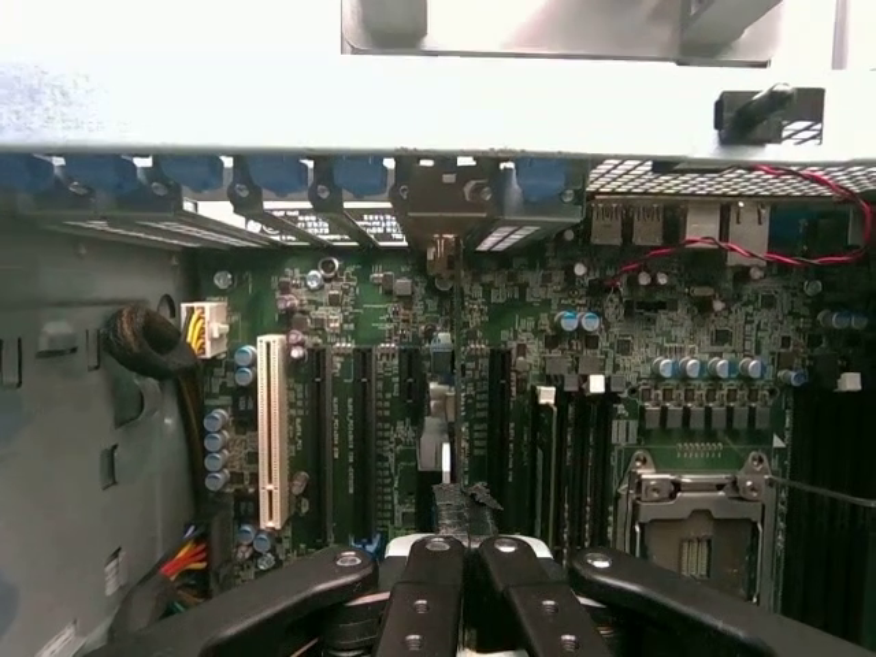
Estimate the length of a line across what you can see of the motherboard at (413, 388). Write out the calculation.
Actual size: about 27.4 cm
Endpoints: (205, 378), (792, 407)
Apparent size = sqrt((792 - 205)^2 + (407 - 378)^2) = 588 px
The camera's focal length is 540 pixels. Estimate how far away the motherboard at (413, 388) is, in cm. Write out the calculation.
Distance = focal length * actual size / apparent size = 540 * 27.4 / 588 = 25.2 cm
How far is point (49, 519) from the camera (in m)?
0.160
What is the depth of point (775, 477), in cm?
24.8
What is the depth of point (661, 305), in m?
0.239
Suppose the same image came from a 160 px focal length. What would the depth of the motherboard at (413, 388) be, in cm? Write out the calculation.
Distance = focal length * actual size / apparent size = 160 * 27.4 / 588 = 7.5 cm
